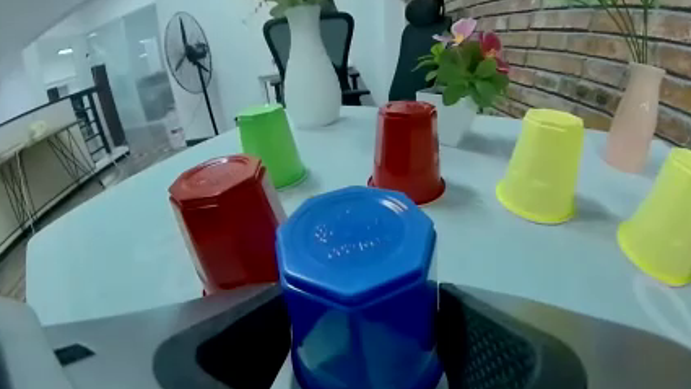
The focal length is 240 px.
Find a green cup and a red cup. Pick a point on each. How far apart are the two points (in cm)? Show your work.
Green cup: at (265, 135), depth ~ 22.4 cm
Red cup: at (407, 124), depth ~ 18.5 cm
Difference across the image ~ 12.7 cm
Depth difference = 22.4 - 18.5 = 3.9 cm
Total distance = sqrt(difference across the image**2 + depth difference**2) = sqrt(12.7**2 + 3.9**2) = 13.3 cm
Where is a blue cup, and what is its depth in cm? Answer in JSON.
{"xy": [356, 249], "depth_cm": 6.9}
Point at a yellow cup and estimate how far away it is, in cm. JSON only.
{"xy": [537, 187], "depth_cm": 16.7}
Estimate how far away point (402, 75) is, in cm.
130.9
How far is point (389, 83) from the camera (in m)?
2.482
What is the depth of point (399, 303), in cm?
6.1
